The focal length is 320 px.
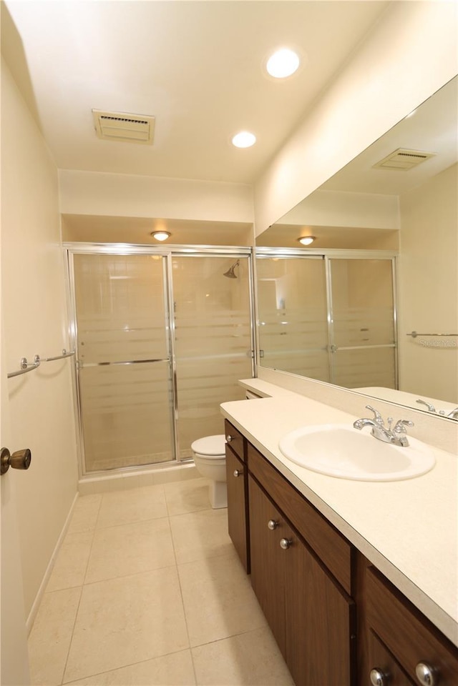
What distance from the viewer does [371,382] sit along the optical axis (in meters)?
1.55

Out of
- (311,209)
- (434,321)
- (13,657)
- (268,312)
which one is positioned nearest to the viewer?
(13,657)

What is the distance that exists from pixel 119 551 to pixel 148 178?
2711 millimetres

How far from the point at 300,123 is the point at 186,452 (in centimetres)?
281

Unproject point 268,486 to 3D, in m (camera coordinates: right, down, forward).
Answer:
(0.15, 0.56, 1.23)

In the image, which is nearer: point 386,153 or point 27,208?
point 386,153

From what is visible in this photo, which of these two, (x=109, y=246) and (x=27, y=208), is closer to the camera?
(x=27, y=208)

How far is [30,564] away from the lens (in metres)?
1.48

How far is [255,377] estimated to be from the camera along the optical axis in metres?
3.12

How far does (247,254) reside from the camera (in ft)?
9.99

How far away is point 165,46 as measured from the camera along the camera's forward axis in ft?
4.63

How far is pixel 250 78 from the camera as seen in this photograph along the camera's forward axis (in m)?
1.61

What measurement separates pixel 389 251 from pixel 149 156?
71.5 inches

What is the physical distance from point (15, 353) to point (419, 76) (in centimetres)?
193

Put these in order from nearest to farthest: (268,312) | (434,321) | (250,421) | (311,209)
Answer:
(434,321)
(250,421)
(311,209)
(268,312)

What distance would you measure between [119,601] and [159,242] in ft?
10.2

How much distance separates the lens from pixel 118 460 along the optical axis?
299cm

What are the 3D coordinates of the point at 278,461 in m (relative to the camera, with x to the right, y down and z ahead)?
(0.17, 0.40, 1.07)

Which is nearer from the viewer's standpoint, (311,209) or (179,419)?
(311,209)

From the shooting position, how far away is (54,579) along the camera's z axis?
1.72 meters

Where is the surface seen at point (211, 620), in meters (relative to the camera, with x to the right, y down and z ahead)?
(-0.08, 1.25, 1.43)

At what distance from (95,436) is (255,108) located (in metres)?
2.82

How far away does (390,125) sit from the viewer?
1.29m
